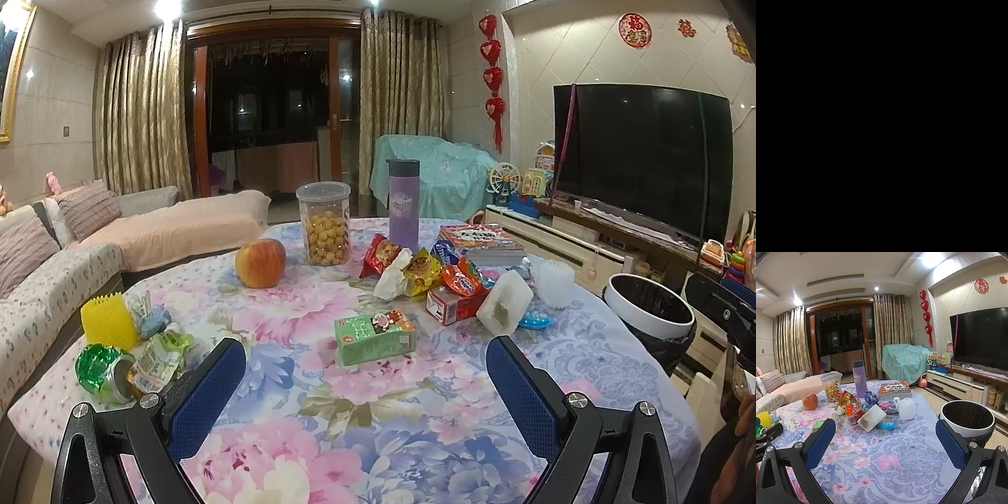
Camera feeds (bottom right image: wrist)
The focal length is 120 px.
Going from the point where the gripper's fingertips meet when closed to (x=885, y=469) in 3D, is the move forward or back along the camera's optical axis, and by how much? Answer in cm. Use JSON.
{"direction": "forward", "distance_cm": 7.1}

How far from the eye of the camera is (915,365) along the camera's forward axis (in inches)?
78.24

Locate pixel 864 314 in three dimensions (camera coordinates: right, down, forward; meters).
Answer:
(-0.450, -1.577, 2.654)

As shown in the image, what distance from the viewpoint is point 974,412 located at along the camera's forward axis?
1.120 feet

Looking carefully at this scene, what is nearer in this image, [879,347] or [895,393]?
[895,393]

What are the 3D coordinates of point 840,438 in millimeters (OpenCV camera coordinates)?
(-126, 180, 312)

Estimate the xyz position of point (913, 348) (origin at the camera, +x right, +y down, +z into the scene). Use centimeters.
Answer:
(63.2, -60.7, 231.2)

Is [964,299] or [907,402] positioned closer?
[907,402]

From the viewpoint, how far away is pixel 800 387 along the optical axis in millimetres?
1489

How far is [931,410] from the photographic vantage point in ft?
1.340

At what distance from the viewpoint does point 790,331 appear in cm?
204.7

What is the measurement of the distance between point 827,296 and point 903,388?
2.708 meters

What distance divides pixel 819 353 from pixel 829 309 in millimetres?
1480

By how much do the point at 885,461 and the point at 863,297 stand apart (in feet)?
10.306

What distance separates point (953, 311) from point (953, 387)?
4.070 feet

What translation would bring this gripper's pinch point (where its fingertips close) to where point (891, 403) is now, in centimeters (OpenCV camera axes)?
(2.8, 5.1, 30.7)

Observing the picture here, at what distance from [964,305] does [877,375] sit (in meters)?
2.437

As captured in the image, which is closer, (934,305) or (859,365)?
(859,365)

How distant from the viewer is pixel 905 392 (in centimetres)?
55.7

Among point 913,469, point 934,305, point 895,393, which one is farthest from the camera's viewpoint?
point 934,305

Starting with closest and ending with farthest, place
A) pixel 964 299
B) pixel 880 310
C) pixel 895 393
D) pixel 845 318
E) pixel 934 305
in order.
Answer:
1. pixel 895 393
2. pixel 964 299
3. pixel 934 305
4. pixel 880 310
5. pixel 845 318

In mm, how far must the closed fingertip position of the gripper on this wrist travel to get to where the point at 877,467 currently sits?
168

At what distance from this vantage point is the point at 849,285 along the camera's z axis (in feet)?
6.077

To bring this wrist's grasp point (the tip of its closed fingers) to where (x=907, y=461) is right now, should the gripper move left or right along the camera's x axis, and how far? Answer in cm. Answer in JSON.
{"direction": "right", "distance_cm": 5.1}

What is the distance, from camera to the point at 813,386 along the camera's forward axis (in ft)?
4.975

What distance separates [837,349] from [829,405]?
3.378 m

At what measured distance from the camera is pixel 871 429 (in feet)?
1.080
